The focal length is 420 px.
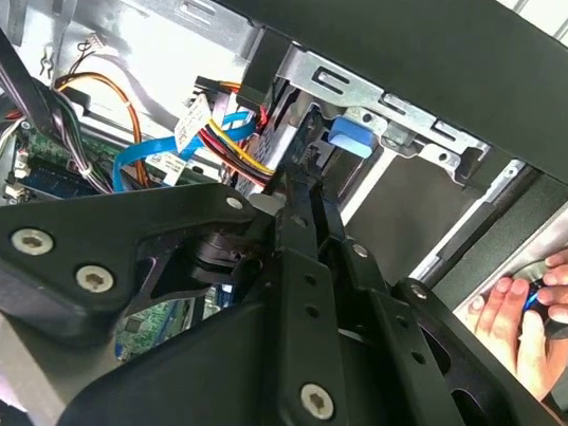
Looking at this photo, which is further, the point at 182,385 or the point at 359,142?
the point at 359,142

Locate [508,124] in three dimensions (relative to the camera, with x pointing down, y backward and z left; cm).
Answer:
(-3.0, -14.3, -7.6)

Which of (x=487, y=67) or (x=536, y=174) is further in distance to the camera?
(x=536, y=174)

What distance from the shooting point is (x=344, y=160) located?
6.74 inches

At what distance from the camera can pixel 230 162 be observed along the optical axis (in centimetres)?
16.6

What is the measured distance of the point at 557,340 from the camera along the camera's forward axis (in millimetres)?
419

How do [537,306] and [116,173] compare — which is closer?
[116,173]

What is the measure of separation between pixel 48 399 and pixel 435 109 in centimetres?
13.2

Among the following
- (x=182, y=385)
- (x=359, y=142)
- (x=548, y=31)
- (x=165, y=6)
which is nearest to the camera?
(x=182, y=385)

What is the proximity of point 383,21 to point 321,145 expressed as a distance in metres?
0.054

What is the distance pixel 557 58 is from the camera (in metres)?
0.132

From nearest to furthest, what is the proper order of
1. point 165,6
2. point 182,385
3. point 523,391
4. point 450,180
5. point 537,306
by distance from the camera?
point 182,385, point 523,391, point 165,6, point 450,180, point 537,306

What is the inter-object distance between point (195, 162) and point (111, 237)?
25.8 centimetres

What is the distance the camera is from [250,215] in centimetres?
11.1

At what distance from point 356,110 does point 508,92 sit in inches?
1.93

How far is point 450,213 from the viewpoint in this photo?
0.188 metres

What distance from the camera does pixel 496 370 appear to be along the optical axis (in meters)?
0.098

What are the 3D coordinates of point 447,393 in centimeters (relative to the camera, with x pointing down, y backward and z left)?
(3.4, -7.8, -3.1)

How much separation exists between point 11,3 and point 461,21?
222mm

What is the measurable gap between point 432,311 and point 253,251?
0.167ft

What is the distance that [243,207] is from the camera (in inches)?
4.41

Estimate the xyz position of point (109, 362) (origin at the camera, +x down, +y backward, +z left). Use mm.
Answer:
(24, -67, 28)

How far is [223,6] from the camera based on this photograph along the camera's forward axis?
122 mm
